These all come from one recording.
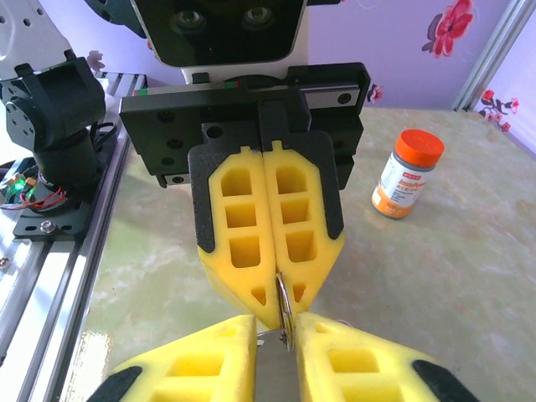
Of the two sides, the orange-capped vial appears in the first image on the right.
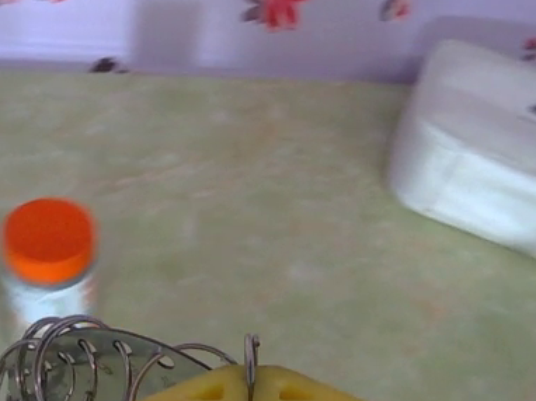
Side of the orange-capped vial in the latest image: left.
